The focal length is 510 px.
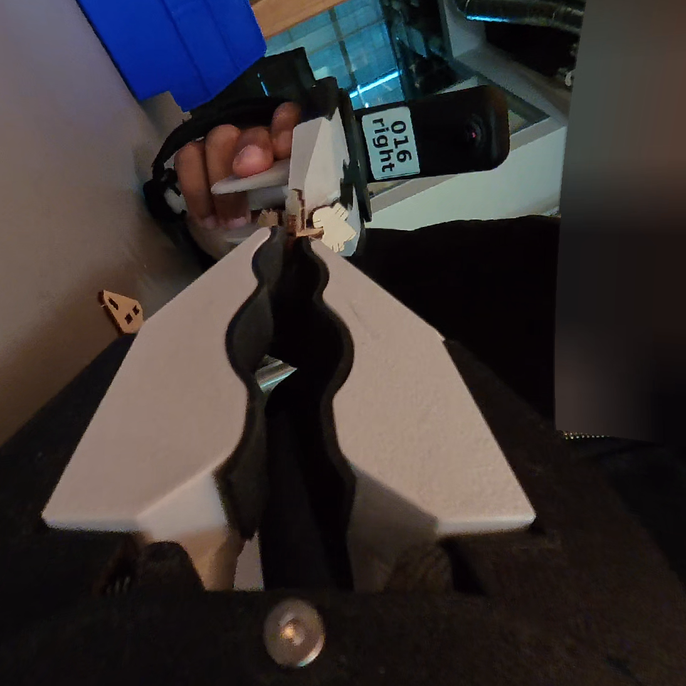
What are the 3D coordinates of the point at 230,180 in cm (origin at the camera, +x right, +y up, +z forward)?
(-5.0, 7.0, 20.6)

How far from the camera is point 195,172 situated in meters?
0.252

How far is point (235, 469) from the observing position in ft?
0.236

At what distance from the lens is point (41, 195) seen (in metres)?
0.167

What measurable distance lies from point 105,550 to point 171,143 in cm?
25.2

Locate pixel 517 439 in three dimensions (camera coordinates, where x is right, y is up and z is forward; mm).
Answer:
(25, -14, 80)

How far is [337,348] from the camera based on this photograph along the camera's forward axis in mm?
98

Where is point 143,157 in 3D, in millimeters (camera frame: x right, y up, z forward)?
(-132, 122, 307)

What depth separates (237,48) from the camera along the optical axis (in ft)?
1.074

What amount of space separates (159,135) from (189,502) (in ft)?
1.235

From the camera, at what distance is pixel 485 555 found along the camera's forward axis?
66 mm

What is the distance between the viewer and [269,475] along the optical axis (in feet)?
0.981

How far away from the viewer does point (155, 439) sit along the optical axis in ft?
0.245

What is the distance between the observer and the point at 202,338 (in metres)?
0.093
